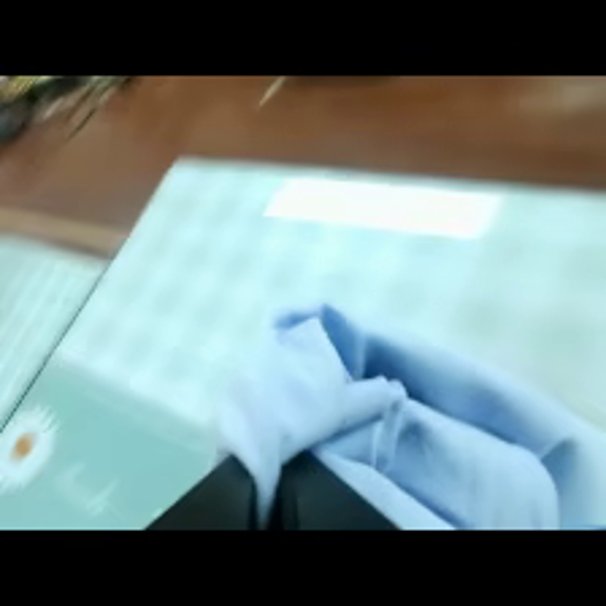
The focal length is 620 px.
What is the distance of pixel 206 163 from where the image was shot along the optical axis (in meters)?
0.877

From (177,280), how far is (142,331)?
7.9 cm

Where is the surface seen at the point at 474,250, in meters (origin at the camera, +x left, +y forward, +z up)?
(-0.206, 0.604, 0.084)

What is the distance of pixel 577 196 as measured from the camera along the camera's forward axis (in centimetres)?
57.5

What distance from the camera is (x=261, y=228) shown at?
2.497ft

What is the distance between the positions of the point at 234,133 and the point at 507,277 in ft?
1.553

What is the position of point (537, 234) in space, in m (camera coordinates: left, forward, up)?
(-0.255, 0.579, 0.096)

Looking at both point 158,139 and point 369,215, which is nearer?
point 369,215

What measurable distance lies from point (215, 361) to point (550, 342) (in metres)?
0.335

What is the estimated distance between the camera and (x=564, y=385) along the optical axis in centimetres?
49.6

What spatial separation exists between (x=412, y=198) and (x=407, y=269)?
0.087 meters

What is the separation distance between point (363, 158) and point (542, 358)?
333mm

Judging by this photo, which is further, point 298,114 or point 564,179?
point 298,114

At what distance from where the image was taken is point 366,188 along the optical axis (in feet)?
2.314

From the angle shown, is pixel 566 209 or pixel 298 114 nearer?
pixel 566 209

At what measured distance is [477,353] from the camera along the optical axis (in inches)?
21.42

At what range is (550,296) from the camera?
0.541 meters

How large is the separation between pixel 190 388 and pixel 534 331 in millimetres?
348

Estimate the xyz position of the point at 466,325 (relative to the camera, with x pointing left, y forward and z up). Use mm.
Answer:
(-186, 567, 10)

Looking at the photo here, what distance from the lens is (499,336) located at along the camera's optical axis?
546mm

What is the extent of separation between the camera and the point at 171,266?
2.636 feet
